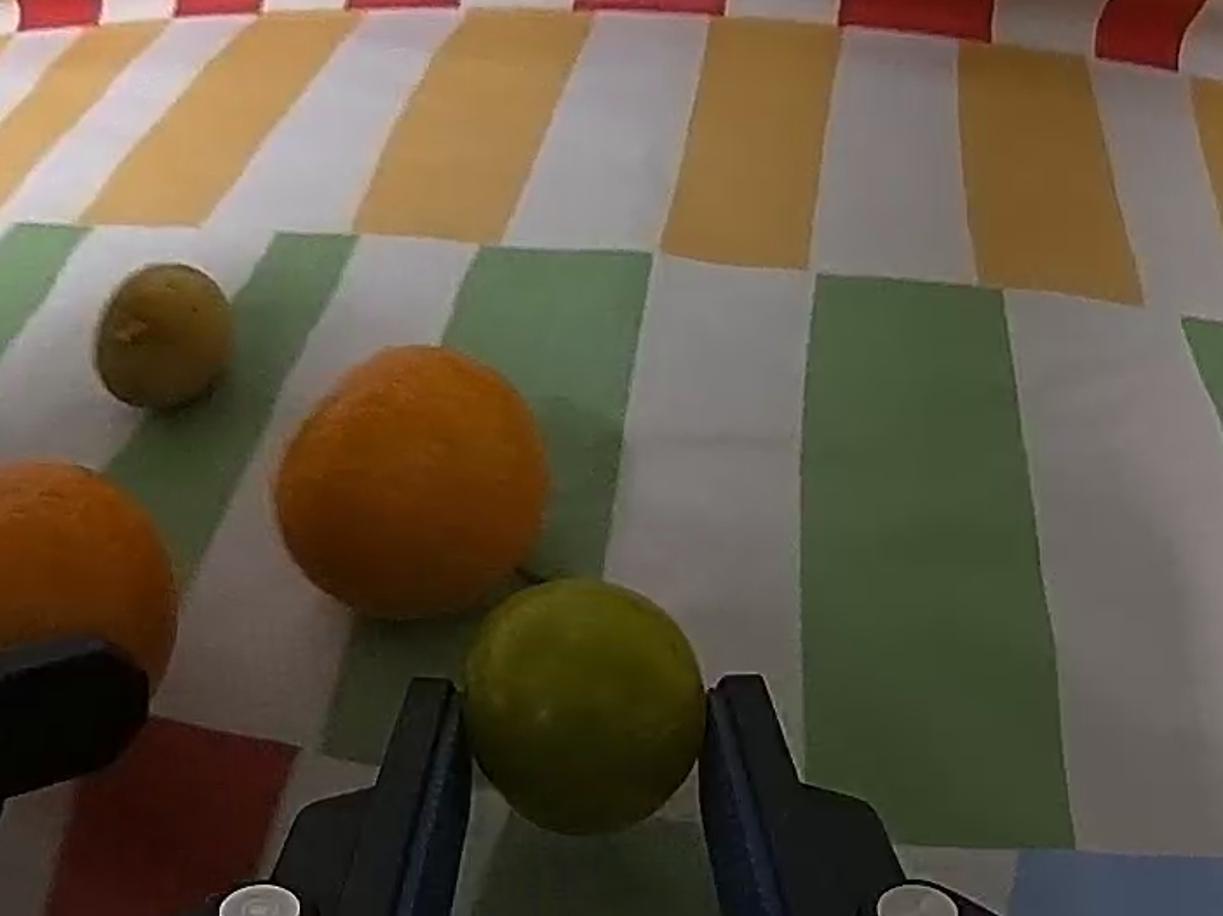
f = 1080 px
Determine whether the green citrus is narrower than 6 cm. Answer yes or no.
=> yes
Is it the green citrus or the kitchen table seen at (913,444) that's farther from the camera?
=> kitchen table
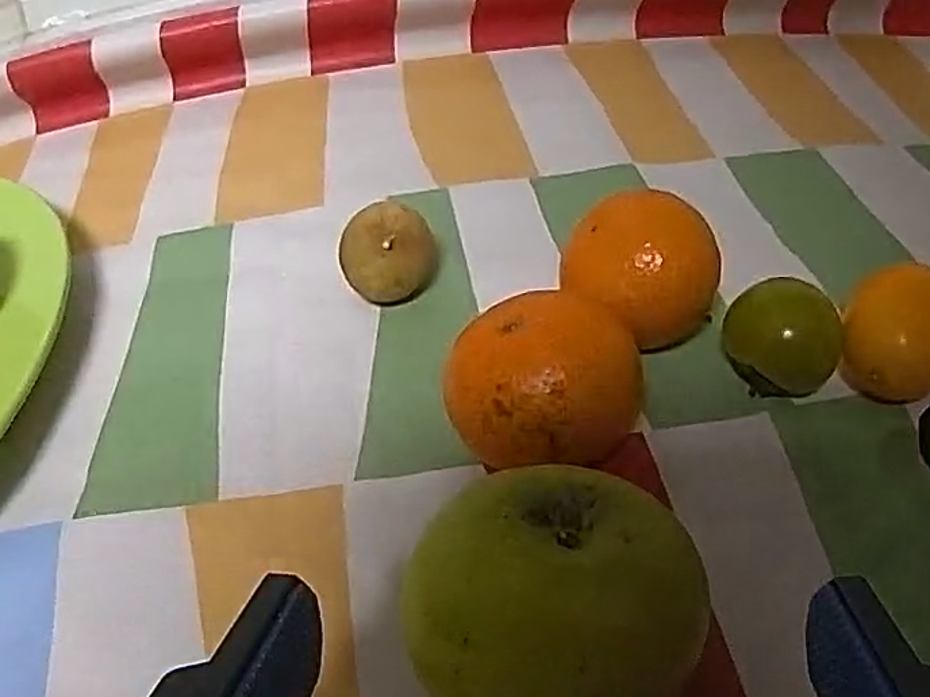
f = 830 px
Determine whether the brownish fruit seen at (385,253) is narrower than 4.3 cm. Answer yes or no.
=> yes
Is it the big green apple or the small green fruit seen at (781,334) that's farther from the camera?
=> small green fruit
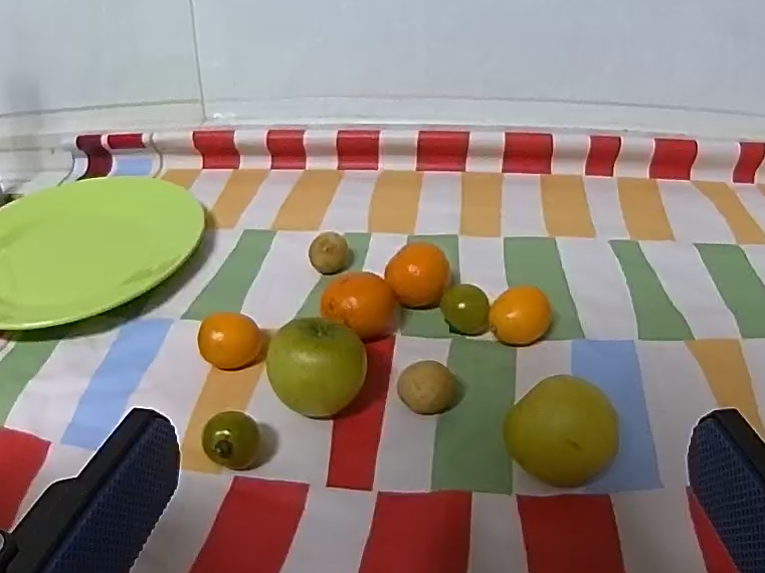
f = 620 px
Determine whether the large green apple seen at (318,367) is narrower than 8 cm. Answer yes or no.
=> yes
Is it the yellow-green apple seen at (559,432) or the empty green plate that's farther from the camera?
=> empty green plate
